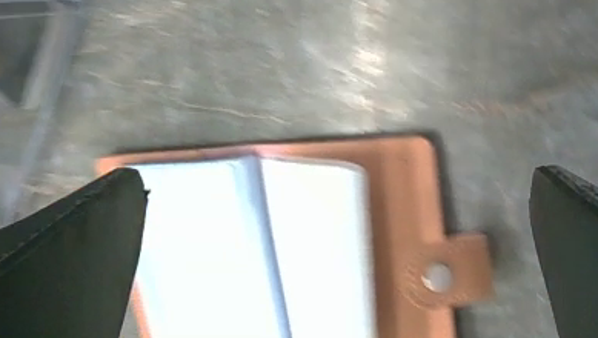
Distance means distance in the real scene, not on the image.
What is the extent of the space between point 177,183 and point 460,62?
0.130 meters

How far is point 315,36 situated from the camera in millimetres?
249

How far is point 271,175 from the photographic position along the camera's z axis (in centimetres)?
26.9

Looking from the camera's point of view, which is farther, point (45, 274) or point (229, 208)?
point (229, 208)

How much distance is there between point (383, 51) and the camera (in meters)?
0.238

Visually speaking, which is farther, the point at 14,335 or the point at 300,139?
the point at 300,139

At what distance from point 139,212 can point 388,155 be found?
11.8cm

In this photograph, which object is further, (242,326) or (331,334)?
(242,326)

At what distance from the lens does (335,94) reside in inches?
9.92

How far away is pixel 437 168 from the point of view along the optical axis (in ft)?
0.795

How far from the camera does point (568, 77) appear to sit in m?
0.211

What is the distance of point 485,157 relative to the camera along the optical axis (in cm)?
23.3

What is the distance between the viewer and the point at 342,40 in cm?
24.4

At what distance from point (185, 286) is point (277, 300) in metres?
0.045

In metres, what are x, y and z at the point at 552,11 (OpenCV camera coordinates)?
(0.083, -0.051, 0.207)

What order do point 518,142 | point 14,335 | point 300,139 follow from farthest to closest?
point 300,139, point 518,142, point 14,335

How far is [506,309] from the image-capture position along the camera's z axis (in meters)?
0.247

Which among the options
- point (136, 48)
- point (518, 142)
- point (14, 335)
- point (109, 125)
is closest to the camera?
point (14, 335)

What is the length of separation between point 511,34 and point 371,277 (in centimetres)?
10.3

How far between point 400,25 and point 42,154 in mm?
198

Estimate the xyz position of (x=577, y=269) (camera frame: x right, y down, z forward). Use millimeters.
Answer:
(51, 18, 121)

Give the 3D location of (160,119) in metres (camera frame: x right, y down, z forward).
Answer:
(-0.060, -0.023, 0.295)

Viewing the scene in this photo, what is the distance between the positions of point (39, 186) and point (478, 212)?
0.728 ft
